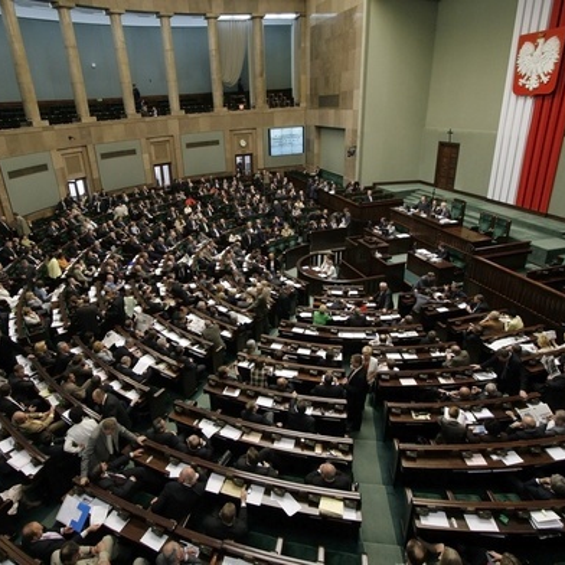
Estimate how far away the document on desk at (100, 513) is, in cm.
471.1
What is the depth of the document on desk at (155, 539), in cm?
437.9
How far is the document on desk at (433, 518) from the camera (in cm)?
451.6
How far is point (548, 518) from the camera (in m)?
4.363
